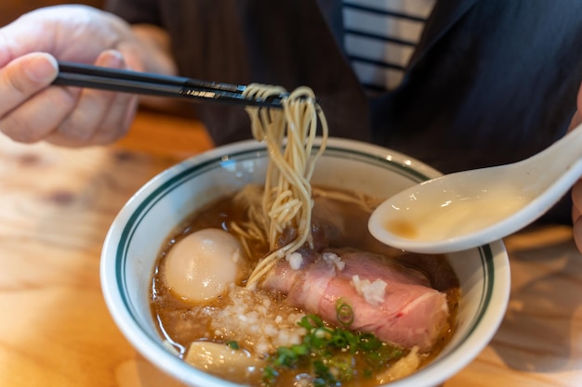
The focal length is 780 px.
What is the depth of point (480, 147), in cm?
49.6
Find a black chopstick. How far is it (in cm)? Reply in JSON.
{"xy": [157, 84], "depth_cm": 40.7}
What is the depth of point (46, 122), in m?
0.45
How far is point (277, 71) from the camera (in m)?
0.53
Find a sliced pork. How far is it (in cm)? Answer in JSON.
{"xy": [365, 295], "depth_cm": 37.6}
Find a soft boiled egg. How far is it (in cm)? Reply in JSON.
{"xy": [203, 264], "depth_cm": 40.6}
